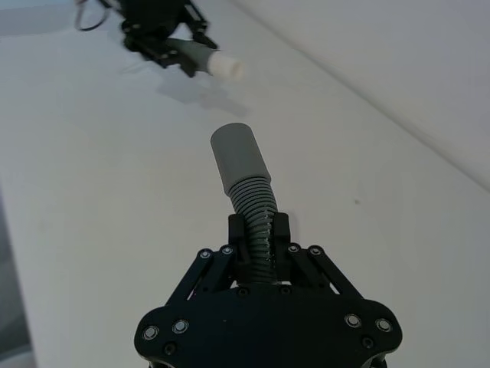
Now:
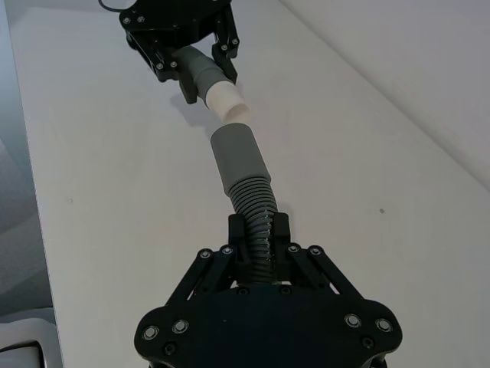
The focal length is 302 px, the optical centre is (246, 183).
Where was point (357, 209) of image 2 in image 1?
[328, 201]
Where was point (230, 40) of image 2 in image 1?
moved
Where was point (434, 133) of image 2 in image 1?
[398, 120]
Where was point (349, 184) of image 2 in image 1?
[319, 178]
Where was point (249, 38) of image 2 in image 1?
hidden
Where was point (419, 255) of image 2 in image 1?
[392, 239]
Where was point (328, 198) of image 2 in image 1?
[299, 193]
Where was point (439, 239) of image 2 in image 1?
[409, 221]
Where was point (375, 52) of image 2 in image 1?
[334, 49]
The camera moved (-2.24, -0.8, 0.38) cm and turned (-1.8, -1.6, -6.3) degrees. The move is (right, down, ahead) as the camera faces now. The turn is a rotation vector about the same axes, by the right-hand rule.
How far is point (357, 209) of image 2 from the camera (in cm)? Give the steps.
In image 1: (328, 201)
Lens distortion: small
Without the rotation = (328, 201) rotated by (1.8, 1.6, 6.3) degrees = (335, 201)
Disparity in x = 335 − 357 = -22 px
Pixels from centre = 335 − 246 = 89 px
Depth = (focal length × move right − pixels from centre × move ahead) / disparity = (302 × (-2.24) − 89 × 0.38) / (-22) = (-676.48 − 33.82) / (-22) = -710.3 / (-22) = 32.3 cm
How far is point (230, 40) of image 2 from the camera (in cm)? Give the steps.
In image 1: it moved, so can't triangulate
Depth ≈ 22.6 cm
